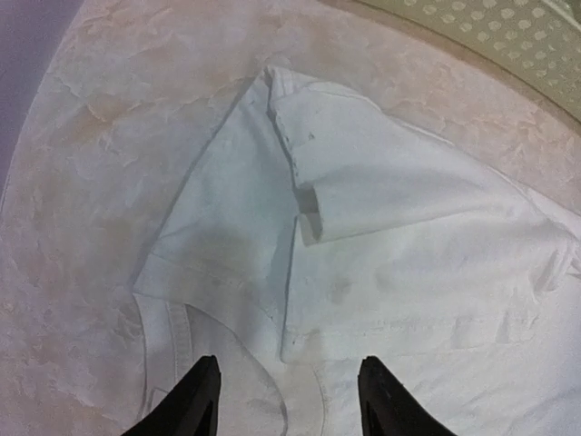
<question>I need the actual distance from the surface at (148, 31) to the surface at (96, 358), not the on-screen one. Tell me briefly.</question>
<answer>The distance separating the surface at (148, 31) and the surface at (96, 358) is roughly 221 mm.</answer>
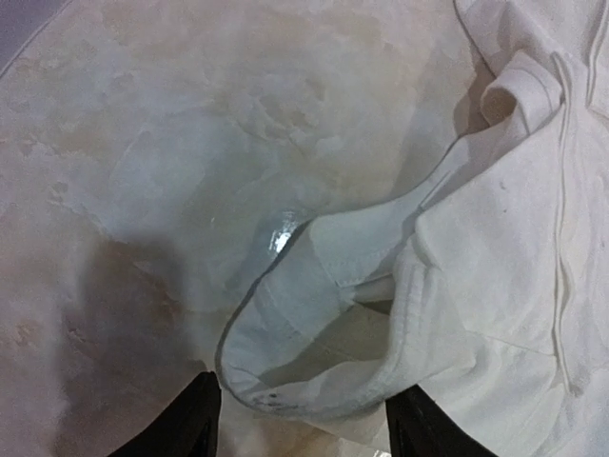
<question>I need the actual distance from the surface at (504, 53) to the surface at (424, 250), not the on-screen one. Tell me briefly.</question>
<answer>The distance separating the surface at (504, 53) and the surface at (424, 250) is roughly 142 mm.</answer>
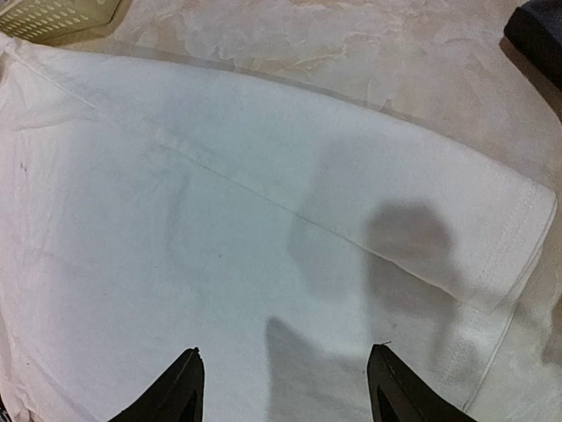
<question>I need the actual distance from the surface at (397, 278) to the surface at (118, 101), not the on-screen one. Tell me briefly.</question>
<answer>The distance separating the surface at (397, 278) and the surface at (118, 101) is roughly 218 mm.</answer>
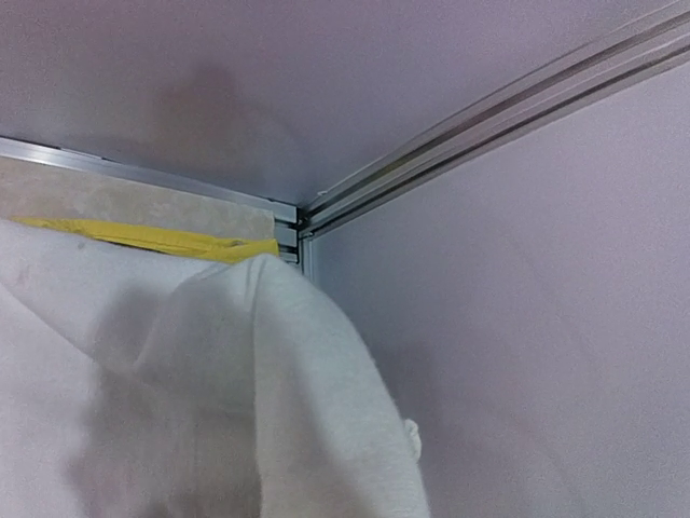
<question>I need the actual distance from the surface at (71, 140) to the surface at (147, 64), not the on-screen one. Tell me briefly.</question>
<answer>The distance separating the surface at (71, 140) and the surface at (147, 64) is roughly 122 mm.</answer>
